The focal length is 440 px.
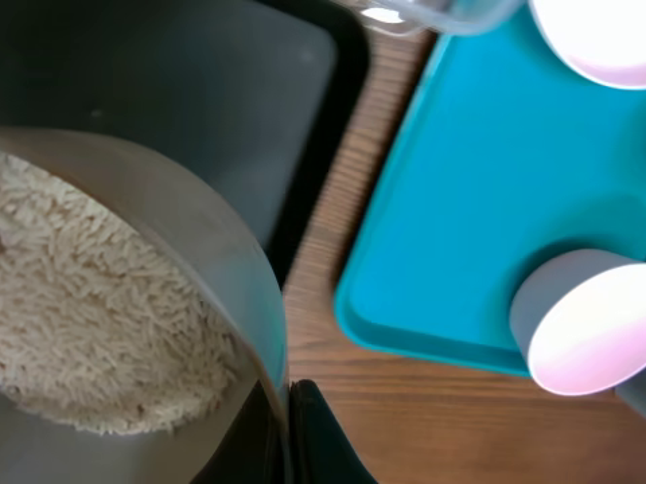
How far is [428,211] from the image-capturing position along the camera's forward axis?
0.312 m

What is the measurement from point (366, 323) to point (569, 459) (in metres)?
0.324

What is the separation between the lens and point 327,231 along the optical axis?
30.5cm

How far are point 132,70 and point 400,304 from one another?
9.63 inches

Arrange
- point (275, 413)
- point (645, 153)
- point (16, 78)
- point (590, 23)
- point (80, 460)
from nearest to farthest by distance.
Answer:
1. point (275, 413)
2. point (80, 460)
3. point (16, 78)
4. point (590, 23)
5. point (645, 153)

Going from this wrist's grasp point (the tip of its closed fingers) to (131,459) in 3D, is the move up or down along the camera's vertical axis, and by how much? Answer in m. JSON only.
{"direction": "down", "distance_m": 0.034}

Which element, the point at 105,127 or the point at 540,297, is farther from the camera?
the point at 540,297

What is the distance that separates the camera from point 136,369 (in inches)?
4.98

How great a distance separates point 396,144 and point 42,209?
20.9 cm

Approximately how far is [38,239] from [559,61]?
11.92 inches

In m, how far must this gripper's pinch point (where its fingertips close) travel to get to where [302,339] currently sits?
0.255

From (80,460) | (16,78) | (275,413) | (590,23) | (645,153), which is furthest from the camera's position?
(645,153)

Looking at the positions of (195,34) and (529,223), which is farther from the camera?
(529,223)

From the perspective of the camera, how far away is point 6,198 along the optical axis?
4.17 inches

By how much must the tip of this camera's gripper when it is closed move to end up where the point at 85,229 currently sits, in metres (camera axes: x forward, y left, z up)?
(0.017, 0.055, 0.037)

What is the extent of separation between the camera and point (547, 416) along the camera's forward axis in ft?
1.473

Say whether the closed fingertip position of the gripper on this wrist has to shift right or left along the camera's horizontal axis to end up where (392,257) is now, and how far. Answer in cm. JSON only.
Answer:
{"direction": "right", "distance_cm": 5.8}

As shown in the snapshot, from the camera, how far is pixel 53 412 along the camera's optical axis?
5.06 inches

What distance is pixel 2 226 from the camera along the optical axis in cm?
10.9

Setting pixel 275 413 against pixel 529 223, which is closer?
pixel 275 413

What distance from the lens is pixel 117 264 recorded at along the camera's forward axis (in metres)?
0.117

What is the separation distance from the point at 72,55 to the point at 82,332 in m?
0.177

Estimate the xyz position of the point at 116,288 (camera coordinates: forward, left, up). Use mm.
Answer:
(119, 58, -13)

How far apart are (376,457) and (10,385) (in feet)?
1.243

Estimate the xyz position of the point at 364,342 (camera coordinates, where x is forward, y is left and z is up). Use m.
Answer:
(0.335, -0.030, -0.076)

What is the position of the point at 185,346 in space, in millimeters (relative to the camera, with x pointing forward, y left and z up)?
(125, 41, -31)

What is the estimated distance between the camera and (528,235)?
1.112 feet
